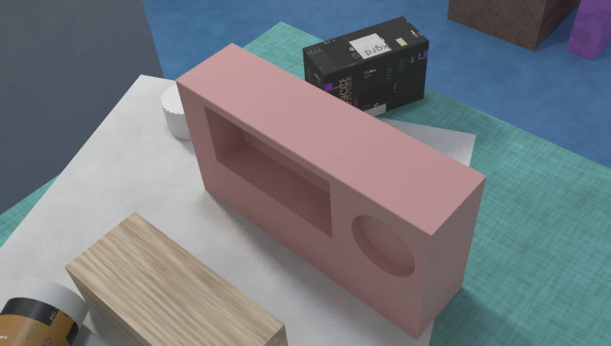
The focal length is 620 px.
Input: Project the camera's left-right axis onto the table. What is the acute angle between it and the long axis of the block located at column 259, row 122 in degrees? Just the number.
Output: 42
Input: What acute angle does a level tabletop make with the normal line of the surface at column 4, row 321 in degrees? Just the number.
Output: 71
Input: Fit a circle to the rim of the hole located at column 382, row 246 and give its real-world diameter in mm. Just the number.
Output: 47
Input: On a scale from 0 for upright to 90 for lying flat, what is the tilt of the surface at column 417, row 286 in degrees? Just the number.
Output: 0
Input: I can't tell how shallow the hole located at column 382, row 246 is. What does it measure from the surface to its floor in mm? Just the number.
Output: 9
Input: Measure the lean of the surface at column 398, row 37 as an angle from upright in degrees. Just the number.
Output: 90
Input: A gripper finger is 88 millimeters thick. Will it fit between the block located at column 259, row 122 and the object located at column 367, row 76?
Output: Nope
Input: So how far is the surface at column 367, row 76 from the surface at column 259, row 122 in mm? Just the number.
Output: 161
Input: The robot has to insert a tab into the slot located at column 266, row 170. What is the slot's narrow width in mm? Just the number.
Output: 55
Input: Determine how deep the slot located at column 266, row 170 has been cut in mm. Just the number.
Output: 28
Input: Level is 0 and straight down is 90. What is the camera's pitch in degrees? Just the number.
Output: 47
